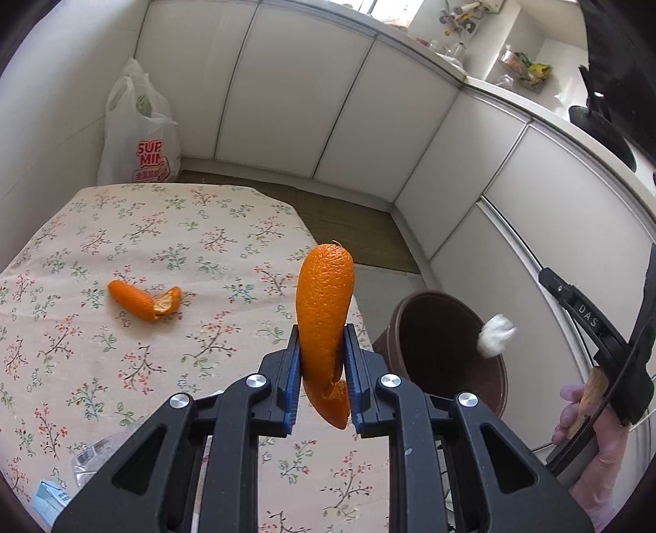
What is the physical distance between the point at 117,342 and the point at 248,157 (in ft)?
2.767

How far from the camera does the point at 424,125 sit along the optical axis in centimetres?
83.9

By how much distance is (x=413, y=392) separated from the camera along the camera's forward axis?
0.229ft

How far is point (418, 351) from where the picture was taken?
0.502 m

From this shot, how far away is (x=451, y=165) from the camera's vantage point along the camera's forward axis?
0.790 m

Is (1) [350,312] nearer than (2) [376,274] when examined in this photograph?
Yes

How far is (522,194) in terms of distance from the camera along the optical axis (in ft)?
1.691

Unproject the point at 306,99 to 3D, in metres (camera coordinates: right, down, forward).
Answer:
(-0.057, -0.595, 0.727)

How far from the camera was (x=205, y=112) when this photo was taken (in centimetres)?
68.8

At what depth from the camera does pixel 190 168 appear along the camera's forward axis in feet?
2.767

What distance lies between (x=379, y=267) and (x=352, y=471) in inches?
29.54

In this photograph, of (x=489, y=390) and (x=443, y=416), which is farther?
(x=489, y=390)

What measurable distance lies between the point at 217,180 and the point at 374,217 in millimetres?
705

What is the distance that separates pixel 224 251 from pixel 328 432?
0.905 ft

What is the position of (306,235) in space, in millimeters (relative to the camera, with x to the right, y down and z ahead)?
(-28, -63, 441)

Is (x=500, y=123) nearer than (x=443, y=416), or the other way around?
(x=443, y=416)

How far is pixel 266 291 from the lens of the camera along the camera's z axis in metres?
0.325

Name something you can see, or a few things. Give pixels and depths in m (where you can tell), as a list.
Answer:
- tissue (495, 335)
- white plastic bag (137, 135): 0.515 m
- blue carton (49, 498)
- long orange peel (325, 311): 0.105 m
- crushed clear bottle (94, 454)
- bin (434, 327): 0.456 m
